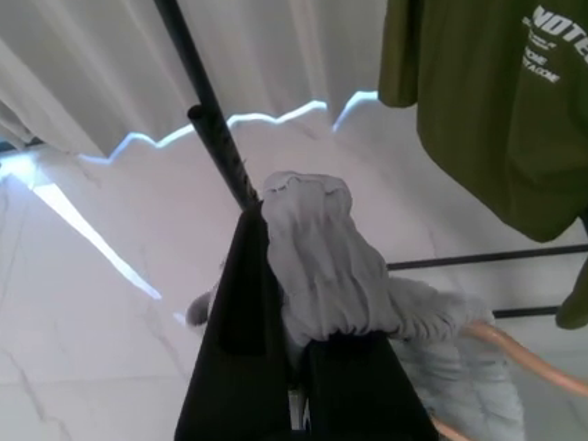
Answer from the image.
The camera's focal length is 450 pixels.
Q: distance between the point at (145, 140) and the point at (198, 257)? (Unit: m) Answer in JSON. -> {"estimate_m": 0.523}
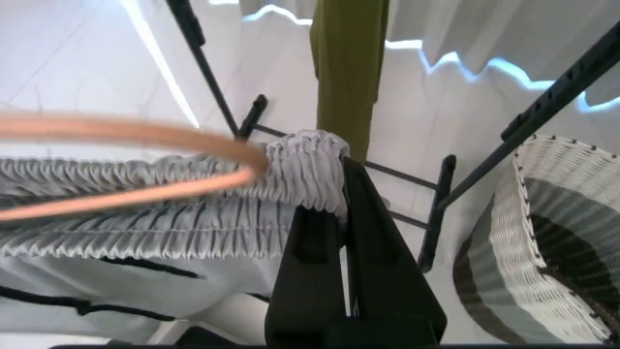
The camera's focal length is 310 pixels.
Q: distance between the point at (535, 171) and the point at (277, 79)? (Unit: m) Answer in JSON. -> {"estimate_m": 0.935}
